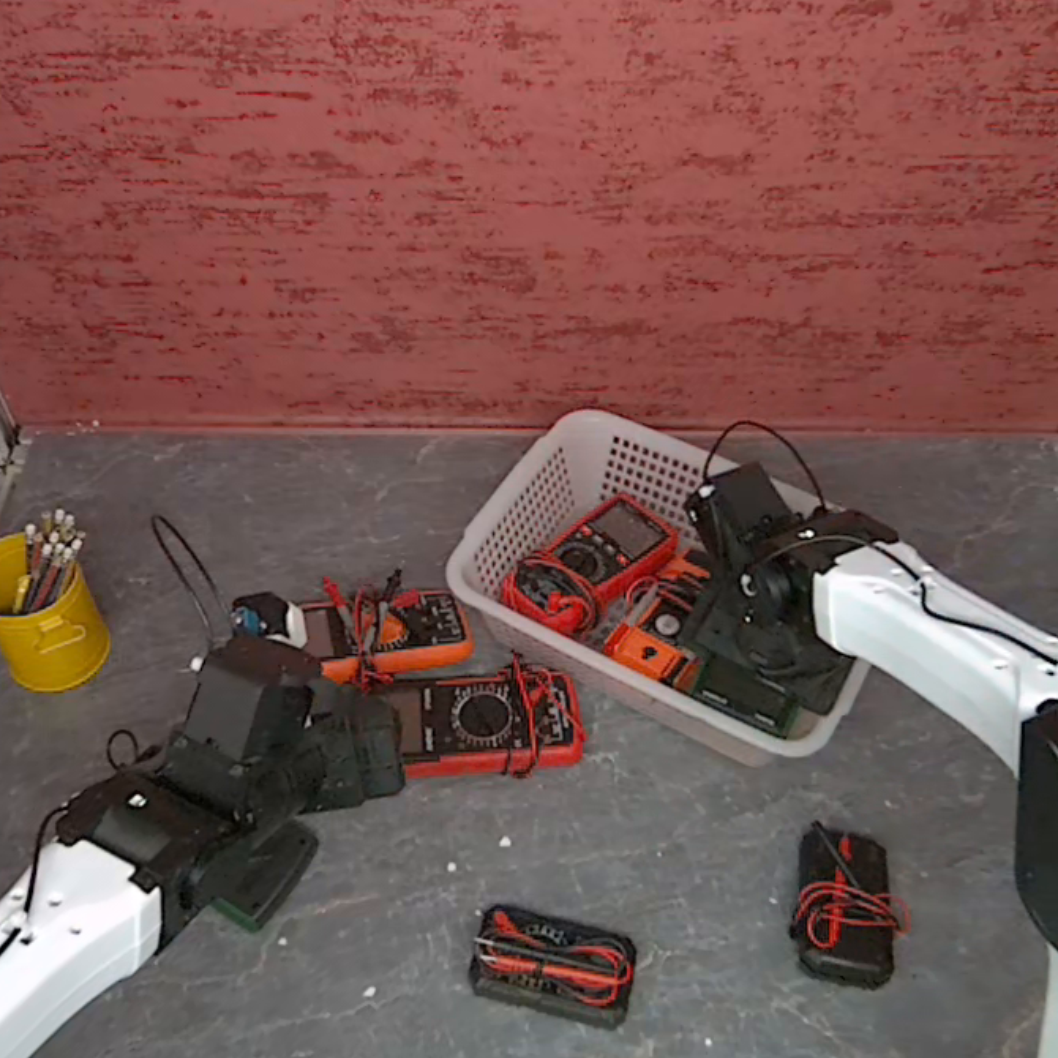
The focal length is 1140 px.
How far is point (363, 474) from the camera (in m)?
1.202
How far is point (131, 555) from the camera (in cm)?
112.7
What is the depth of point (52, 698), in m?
1.025
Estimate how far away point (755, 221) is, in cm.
106.2
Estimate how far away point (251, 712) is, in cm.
62.3
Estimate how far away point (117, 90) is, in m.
0.961
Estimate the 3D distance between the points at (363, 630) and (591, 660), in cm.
20.6
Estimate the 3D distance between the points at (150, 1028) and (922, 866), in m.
0.616
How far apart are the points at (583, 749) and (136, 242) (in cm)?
62.9
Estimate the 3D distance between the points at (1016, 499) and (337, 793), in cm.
81.3
